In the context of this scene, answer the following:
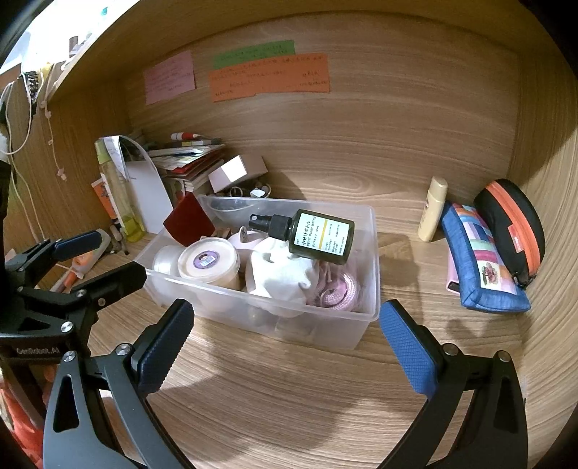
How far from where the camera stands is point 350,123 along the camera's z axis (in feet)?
0.918

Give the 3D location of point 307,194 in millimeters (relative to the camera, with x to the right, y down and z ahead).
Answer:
(36, -79, 375)

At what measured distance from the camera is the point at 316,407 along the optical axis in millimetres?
152

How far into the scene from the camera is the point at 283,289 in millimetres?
185

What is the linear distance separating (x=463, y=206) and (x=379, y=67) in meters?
0.233

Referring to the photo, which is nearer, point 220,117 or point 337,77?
point 337,77

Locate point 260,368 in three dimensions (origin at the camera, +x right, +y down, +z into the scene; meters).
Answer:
(-0.025, 0.122, 0.186)

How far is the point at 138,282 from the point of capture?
11.5cm

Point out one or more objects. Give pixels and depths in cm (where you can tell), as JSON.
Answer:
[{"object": "dark green spray bottle", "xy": [318, 236], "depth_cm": 17.7}, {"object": "clear bin", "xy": [365, 318]}, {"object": "cream tube", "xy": [432, 209], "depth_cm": 26.5}, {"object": "round lidded tub", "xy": [210, 265], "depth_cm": 21.0}, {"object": "white cloth", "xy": [278, 271], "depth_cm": 19.4}]

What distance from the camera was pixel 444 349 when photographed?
0.063 m

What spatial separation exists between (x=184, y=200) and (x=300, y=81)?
0.234 meters

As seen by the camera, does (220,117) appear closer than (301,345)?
No

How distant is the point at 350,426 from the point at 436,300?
0.581ft

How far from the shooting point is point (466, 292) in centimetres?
17.3

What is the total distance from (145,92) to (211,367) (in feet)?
1.656

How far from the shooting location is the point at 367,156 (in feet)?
0.993

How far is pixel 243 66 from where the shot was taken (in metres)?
0.261

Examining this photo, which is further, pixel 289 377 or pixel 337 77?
pixel 337 77
